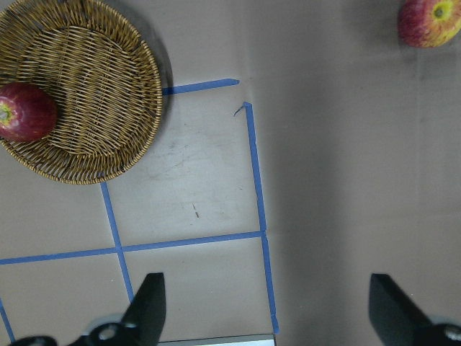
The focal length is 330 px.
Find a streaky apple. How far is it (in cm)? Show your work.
Location: (27, 108)
Opposite edges: (28, 83), (28, 141)
Apparent size = 141 - 83 = 58 px
Real size ≈ 7.5 cm
Depth = focal length * real size / apparent size = 330 * 7.5 / 58 = 42.7 cm
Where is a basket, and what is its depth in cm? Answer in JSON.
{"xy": [75, 48], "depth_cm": 45.7}
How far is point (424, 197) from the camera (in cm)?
50.4
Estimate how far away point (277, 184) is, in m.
0.506
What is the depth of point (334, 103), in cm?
47.3
